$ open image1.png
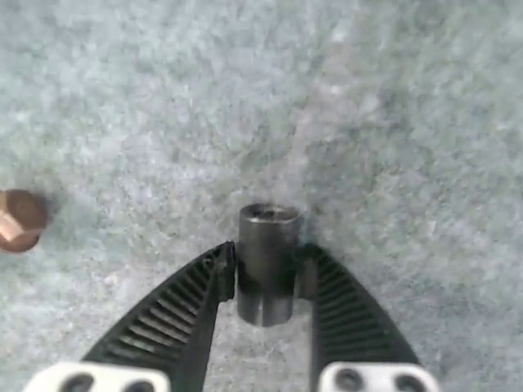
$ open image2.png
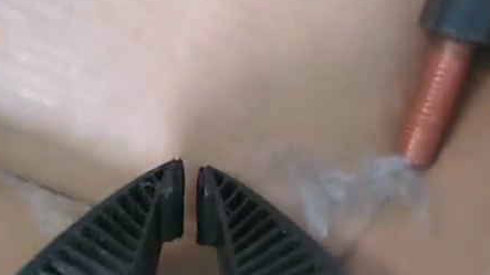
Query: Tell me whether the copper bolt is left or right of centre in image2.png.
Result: right
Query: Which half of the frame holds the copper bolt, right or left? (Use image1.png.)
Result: left
